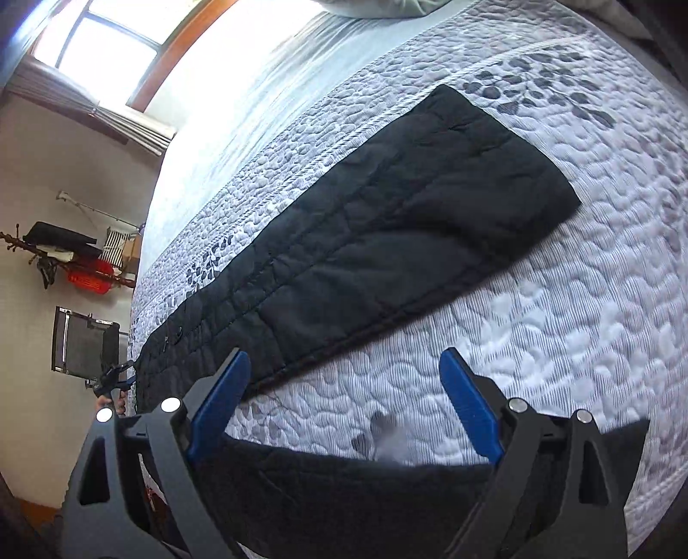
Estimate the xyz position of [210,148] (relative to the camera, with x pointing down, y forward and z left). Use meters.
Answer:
(-0.433, 0.687, 0.441)

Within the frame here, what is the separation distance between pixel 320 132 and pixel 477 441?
1.279 feet

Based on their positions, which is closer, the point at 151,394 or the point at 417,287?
the point at 417,287

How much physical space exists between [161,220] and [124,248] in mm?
1787

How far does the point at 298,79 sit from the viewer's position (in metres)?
0.468

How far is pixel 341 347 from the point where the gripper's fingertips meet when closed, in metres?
0.081

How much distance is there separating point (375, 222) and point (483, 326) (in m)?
0.122

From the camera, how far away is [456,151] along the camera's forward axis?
18.9 cm

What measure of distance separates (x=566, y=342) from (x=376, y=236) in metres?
0.169

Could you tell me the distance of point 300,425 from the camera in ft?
0.719

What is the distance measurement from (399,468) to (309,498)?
103 millimetres

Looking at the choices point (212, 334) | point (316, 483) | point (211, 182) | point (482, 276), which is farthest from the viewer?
point (211, 182)

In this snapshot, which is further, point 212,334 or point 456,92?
point 212,334

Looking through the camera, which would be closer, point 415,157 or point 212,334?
point 415,157

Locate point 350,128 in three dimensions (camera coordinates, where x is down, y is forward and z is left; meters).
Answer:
(-0.198, 0.298, -0.006)

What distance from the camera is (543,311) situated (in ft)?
0.447

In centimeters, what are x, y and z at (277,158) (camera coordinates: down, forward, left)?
(-20.7, 39.3, 11.6)

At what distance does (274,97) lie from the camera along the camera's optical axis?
51.4 centimetres

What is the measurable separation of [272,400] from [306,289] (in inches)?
4.90

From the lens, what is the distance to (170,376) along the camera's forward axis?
373 mm

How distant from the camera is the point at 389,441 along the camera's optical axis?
6.69 inches

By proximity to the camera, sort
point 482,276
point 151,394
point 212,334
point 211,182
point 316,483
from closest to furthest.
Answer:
point 482,276
point 316,483
point 212,334
point 151,394
point 211,182

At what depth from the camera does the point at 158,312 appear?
1.737ft

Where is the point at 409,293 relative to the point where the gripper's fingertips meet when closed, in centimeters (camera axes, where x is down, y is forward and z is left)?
(-2.8, 5.7, -4.5)

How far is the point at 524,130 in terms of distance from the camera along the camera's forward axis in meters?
0.165

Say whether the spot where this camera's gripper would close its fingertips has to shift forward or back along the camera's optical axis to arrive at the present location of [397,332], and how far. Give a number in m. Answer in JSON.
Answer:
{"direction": "forward", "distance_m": 0.064}

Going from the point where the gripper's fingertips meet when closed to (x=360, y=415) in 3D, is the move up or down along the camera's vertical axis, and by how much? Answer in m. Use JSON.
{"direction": "down", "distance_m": 0.070}
